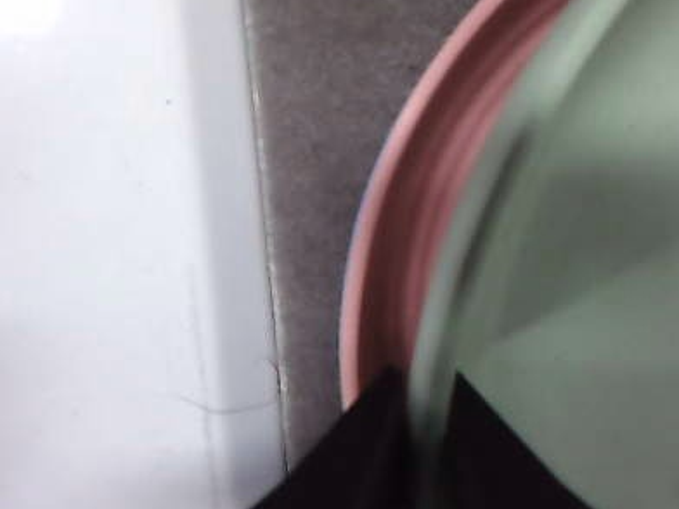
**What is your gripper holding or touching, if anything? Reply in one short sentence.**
My gripper seems to be at the rim of a pale green round dish.

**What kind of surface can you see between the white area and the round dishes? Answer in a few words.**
A plain grey-brown surface

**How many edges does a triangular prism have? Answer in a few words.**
Nine edges

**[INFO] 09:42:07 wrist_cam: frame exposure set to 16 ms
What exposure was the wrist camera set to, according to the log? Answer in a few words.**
16 ms

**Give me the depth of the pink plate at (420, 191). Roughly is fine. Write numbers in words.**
sixteen centimetres

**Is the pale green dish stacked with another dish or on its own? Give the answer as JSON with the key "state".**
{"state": "stacked"}

